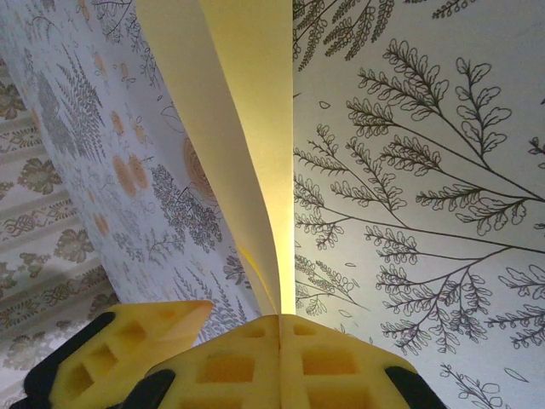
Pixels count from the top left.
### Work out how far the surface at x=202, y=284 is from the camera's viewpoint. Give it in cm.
~25.7 centimeters

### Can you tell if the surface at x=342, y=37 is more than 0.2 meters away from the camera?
no

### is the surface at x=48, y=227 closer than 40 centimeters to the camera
no

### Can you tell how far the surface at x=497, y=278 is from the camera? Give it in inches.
~3.5 inches

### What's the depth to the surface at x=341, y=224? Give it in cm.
~12.3 centimeters

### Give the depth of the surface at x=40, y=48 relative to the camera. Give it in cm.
~33.4 centimeters

